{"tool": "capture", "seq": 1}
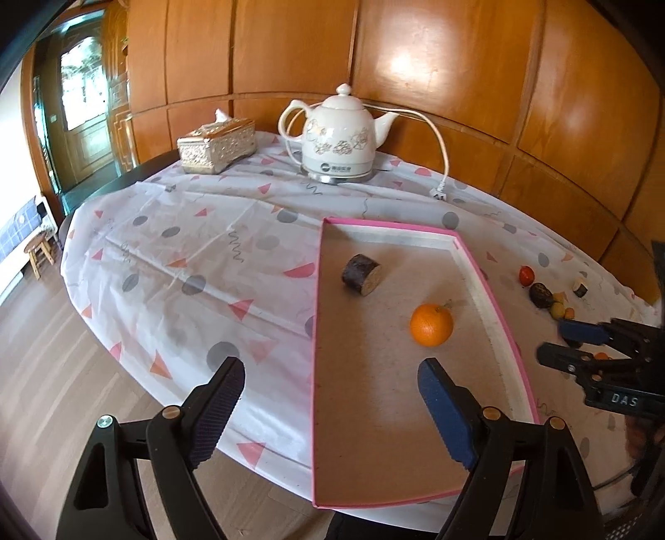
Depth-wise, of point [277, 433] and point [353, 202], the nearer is point [277, 433].
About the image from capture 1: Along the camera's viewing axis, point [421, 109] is 0.428 meters out.
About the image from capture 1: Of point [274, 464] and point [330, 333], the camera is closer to point [274, 464].
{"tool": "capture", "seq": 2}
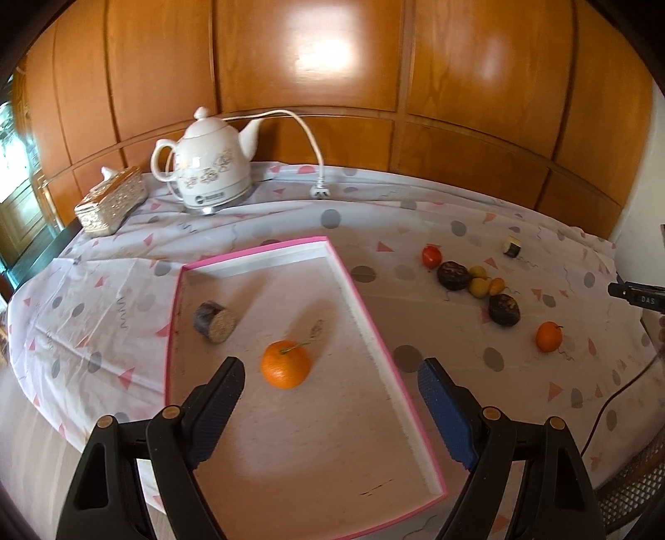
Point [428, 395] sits 0.097 meters from the camera.
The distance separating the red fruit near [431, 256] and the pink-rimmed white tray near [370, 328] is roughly 0.160 meters.
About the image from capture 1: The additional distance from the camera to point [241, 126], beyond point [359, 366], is 0.277 meters.
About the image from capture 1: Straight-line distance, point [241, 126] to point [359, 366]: 0.579 meters.
